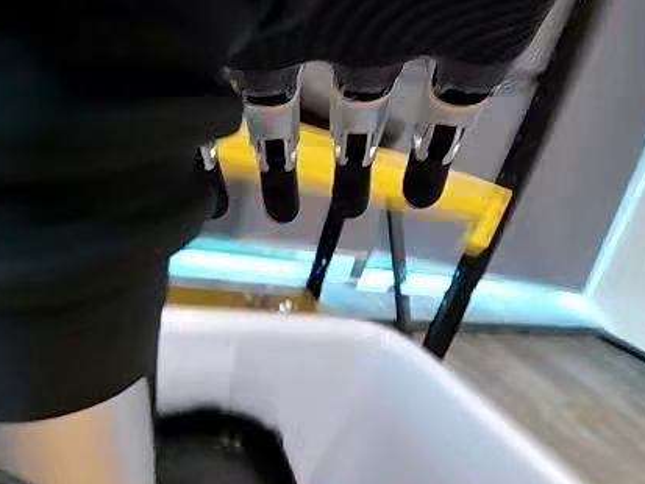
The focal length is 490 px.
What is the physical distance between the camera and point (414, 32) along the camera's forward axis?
8.1 cm

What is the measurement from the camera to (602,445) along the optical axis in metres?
1.228

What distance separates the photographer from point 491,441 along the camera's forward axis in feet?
1.038

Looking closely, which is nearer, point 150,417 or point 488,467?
point 150,417

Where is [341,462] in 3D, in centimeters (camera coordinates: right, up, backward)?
(1.5, -17.5, -37.6)

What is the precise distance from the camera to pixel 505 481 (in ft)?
0.981

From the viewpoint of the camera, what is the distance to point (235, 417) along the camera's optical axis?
0.319 m

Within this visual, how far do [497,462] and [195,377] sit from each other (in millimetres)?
202

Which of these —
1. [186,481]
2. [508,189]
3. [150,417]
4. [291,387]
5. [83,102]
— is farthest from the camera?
[508,189]

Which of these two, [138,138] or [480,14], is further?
[480,14]

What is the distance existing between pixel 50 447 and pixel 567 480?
298 millimetres

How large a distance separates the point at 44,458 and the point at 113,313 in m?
0.024

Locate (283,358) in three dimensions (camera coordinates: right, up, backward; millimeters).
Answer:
(-27, -80, -334)

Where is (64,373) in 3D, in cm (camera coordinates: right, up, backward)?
(-3.2, -1.6, -6.0)

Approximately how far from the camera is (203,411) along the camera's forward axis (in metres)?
0.311

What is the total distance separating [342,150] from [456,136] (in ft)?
0.135

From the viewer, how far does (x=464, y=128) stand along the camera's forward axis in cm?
15.4

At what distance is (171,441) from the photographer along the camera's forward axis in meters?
0.285

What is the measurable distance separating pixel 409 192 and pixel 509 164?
65.0cm

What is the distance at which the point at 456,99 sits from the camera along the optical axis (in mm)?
136

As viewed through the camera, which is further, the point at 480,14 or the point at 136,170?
the point at 480,14

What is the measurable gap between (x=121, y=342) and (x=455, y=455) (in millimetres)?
323

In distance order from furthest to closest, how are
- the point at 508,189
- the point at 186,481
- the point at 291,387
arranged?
1. the point at 508,189
2. the point at 291,387
3. the point at 186,481
